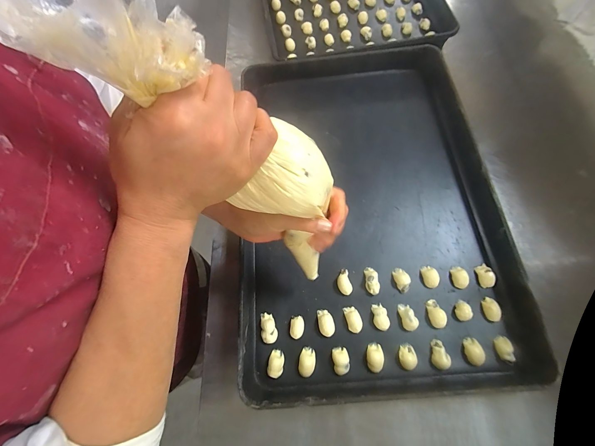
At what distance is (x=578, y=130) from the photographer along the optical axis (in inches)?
18.16

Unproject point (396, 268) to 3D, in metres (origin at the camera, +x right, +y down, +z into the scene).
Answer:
(0.152, 0.070, 0.417)

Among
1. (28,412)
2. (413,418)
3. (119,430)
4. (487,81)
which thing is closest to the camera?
(28,412)

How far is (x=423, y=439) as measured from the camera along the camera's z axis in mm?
337

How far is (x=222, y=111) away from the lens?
0.181 m

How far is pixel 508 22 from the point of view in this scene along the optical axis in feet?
1.878

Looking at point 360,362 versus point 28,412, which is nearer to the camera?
point 28,412

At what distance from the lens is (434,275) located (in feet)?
1.321

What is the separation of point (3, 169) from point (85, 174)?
0.203 feet

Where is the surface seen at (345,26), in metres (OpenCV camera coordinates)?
(0.110, -0.446, 0.620)

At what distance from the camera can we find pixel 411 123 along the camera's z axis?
0.504m

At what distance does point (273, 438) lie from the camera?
353mm

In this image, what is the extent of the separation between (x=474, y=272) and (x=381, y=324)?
0.161 m

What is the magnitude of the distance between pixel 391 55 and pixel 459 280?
1.432 ft

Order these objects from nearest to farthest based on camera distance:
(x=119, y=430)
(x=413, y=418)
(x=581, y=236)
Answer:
(x=119, y=430)
(x=413, y=418)
(x=581, y=236)

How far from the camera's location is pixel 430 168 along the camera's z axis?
18.50 inches

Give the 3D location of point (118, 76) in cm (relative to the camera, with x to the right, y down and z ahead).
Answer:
(-9.2, -7.5, 14.1)

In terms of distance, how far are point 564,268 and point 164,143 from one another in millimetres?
533

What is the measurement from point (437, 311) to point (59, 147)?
0.442 meters

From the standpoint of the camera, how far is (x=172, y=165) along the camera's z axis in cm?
17.2

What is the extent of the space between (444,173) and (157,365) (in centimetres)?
47.9

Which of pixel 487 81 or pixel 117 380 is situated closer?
pixel 117 380

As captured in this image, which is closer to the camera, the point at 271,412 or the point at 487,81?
the point at 271,412
